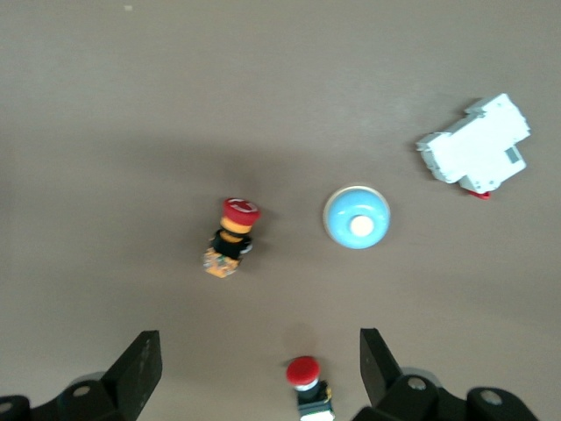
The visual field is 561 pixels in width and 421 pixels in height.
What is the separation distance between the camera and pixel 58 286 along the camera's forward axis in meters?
0.395

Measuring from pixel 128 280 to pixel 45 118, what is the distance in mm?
193

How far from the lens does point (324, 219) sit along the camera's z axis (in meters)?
0.353

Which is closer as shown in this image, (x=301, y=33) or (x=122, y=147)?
(x=301, y=33)

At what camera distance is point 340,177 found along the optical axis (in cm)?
34.2

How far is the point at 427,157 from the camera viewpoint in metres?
0.320

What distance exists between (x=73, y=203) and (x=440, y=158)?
378mm

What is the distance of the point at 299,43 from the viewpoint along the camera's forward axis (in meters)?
0.316

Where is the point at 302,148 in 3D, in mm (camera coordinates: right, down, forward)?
(20, -63, 338)

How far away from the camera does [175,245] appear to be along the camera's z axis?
37.2cm

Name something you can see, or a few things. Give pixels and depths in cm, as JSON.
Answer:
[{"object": "round blue bell", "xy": [358, 217], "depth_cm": 31.2}]

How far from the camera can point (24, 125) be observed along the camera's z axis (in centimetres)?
35.4

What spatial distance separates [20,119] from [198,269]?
24.4cm

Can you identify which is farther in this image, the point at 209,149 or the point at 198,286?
the point at 198,286

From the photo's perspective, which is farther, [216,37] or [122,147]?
[122,147]

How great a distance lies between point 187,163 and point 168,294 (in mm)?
152

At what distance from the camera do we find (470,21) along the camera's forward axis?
0.301 meters

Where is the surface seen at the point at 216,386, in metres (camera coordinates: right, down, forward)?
(-0.080, 0.212, 0.409)
